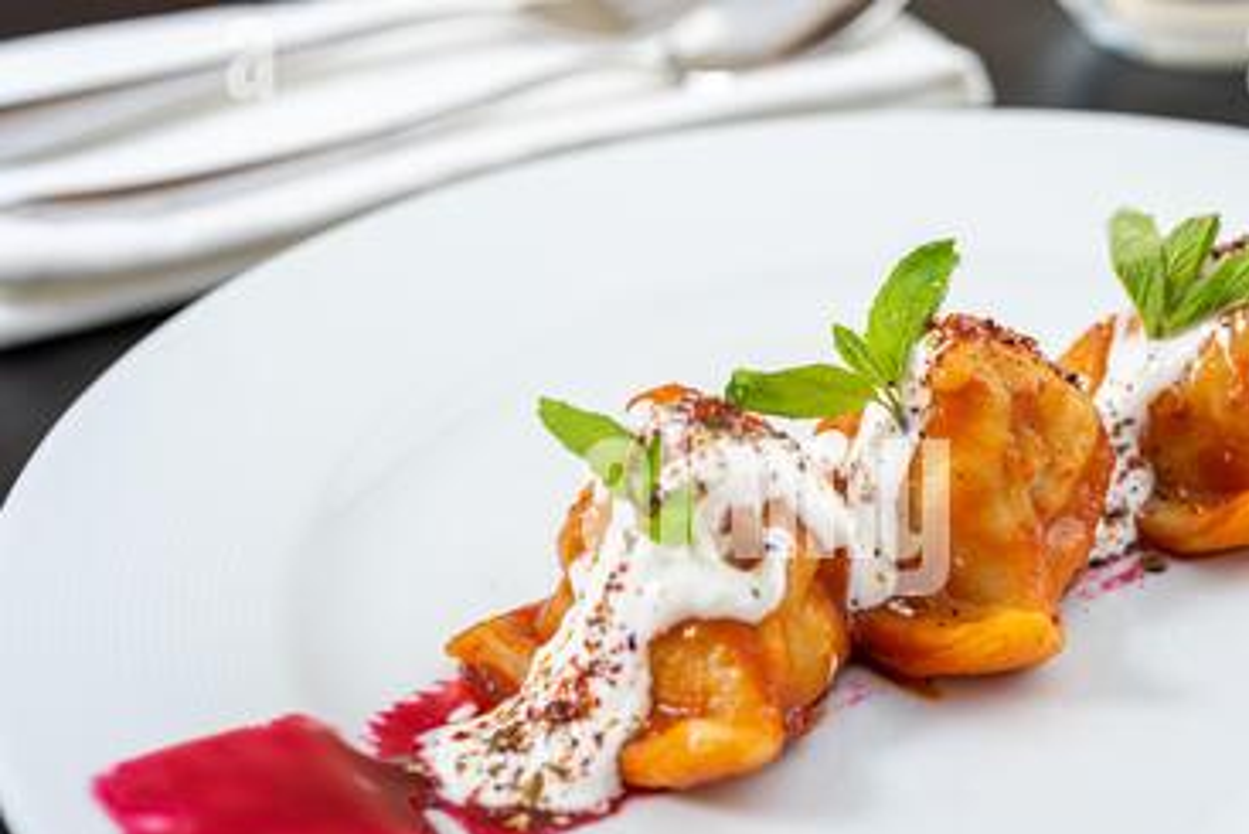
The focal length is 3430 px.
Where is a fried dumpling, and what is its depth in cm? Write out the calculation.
Position in the image: (998, 508)
Opposite edges: (964, 672), (1026, 338)
Span in the image = √((1026 − 964)² + (672 − 338)²) = 340 px
Actual span ≈ 5.1 cm
Distance = focal length × actual span / span in the image = 3430 × 5.1 / 340 = 51.5 cm
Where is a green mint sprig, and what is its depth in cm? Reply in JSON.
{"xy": [1206, 277], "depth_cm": 54.6}
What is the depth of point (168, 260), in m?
0.619
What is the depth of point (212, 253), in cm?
62.5
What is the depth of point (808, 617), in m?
0.499
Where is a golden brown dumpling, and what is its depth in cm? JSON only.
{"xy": [1247, 420], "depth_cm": 54.3}
